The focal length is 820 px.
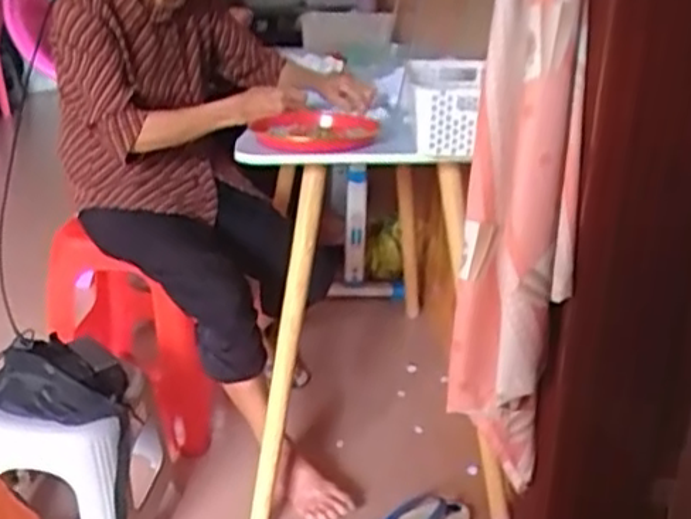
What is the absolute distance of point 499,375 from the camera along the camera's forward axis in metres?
1.24

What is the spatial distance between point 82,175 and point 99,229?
0.445 feet

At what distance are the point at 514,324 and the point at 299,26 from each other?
5.323 feet

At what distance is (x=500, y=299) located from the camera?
1248mm

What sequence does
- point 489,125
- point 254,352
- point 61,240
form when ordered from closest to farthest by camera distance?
point 489,125
point 254,352
point 61,240

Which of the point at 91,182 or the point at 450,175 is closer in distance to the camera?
the point at 450,175

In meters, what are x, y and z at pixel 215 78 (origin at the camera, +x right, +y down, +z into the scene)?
(-0.266, -0.371, 1.669)

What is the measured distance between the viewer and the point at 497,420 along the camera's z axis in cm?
147.4

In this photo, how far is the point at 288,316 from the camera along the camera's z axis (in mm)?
1499

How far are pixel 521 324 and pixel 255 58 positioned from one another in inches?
31.49

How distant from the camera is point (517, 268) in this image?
1.20 meters

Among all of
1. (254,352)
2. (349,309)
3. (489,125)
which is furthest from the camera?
(349,309)

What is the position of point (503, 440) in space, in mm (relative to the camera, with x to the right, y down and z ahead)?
(277, 318, 1457)

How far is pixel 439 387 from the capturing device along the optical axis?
6.607ft

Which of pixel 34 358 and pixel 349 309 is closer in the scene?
pixel 34 358

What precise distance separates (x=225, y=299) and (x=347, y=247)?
990mm

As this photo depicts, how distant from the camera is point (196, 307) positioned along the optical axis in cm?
149.5

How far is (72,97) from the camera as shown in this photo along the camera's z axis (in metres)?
1.46

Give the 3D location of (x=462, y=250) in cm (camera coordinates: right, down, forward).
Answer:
(18.6, -1.5, 131.6)

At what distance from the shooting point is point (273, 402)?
1490 mm

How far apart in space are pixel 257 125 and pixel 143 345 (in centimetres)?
87.1

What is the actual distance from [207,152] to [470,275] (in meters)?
0.61
